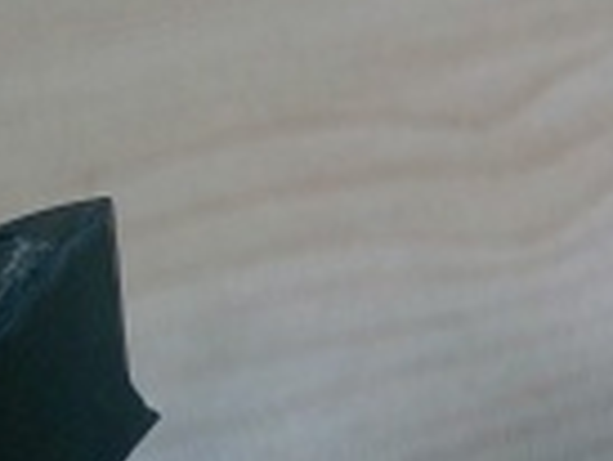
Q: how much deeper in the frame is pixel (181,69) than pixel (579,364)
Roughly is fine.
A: Pixel (181,69) is farther by 4 centimetres.
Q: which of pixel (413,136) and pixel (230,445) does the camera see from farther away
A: My answer is pixel (413,136).
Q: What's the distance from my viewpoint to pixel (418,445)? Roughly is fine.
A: About 13 centimetres from the camera.
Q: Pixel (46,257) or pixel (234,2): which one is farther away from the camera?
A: That would be pixel (234,2).
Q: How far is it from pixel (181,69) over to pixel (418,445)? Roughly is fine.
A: Straight line: 8 centimetres.
